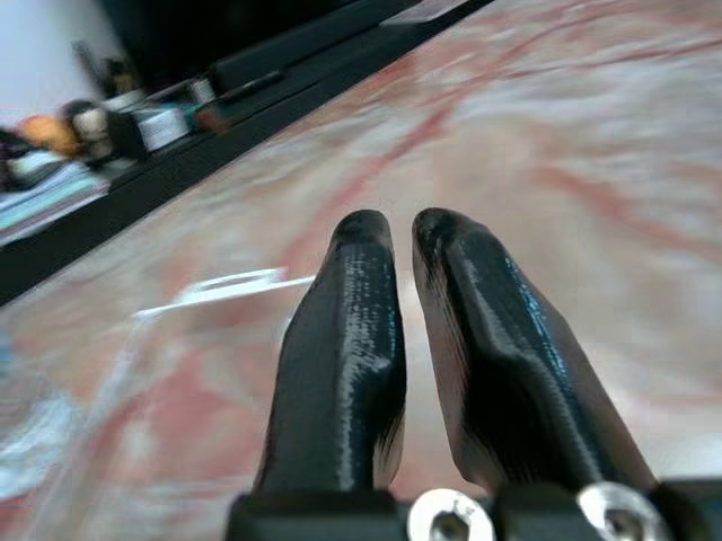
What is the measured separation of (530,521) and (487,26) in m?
0.654

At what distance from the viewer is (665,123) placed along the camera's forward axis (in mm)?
298

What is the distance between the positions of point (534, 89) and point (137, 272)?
0.358 m

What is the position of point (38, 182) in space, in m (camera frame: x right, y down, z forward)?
(-0.576, -0.160, 0.820)

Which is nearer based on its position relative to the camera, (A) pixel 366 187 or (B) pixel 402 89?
(A) pixel 366 187

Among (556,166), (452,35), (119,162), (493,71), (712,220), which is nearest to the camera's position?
(712,220)

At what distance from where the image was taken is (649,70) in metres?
0.368

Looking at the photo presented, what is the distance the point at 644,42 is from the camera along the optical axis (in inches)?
16.39

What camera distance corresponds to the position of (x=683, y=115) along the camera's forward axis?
0.983 ft

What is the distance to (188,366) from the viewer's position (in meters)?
0.238

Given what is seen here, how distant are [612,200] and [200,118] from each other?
0.901 meters

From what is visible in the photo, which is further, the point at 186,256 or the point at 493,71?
the point at 493,71

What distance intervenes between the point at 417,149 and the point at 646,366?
244mm

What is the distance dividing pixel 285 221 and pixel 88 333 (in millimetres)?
147

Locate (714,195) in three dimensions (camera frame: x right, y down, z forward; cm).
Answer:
(18.1, -3.8, 23.2)

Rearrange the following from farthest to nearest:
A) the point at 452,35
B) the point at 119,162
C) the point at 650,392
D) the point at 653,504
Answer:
1. the point at 119,162
2. the point at 452,35
3. the point at 650,392
4. the point at 653,504

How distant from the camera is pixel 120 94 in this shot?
1164mm

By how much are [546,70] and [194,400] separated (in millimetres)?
407

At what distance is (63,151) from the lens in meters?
1.060

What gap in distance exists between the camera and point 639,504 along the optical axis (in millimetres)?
61

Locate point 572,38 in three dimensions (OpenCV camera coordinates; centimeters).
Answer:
(22.1, -24.1, 47.2)

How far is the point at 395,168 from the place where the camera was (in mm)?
349

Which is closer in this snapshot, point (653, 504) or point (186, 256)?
point (653, 504)
